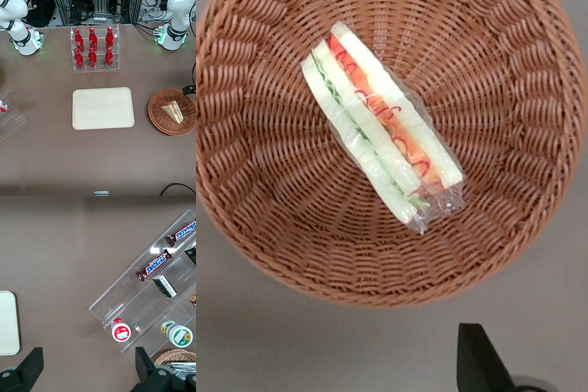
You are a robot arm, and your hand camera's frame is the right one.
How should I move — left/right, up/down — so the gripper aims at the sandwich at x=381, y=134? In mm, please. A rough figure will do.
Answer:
26 millimetres to the right, 61 millimetres up.
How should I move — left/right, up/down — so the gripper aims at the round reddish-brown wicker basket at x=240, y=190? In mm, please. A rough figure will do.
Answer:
83 millimetres to the left, 11 millimetres up.
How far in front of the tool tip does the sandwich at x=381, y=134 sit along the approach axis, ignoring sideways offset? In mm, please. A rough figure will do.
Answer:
133 millimetres.
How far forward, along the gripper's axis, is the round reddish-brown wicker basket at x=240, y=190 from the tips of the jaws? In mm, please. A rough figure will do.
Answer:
213 millimetres.
